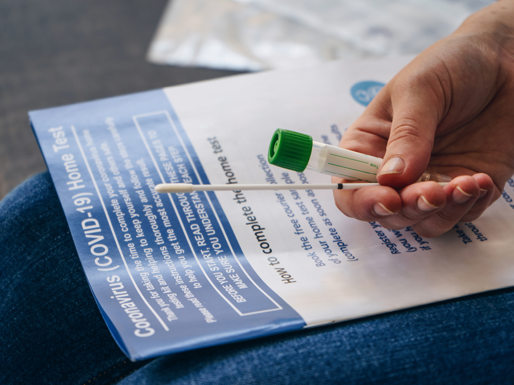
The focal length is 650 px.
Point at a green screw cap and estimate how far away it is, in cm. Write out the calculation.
Position in the image: (289, 150)
Edge pixels: (270, 145), (311, 154)
Size in pixels = sqrt((311 - 270)**2 + (154 - 145)**2) = 42 px
True size ~ 1.9 cm
Distance = focal length * true size / size in pixels = 650 * 1.9 / 42 = 29.4 cm
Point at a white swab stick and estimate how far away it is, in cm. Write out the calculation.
Position in the image: (260, 187)
Edge pixels: (155, 187), (445, 185)
Size in pixels = sqrt((445 - 155)**2 + (187 - 185)**2) = 290 px
True size ~ 12.7 cm
Distance = focal length * true size / size in pixels = 650 * 12.7 / 290 = 28.5 cm
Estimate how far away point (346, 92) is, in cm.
41.2
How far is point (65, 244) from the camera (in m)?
0.339
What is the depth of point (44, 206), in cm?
35.0
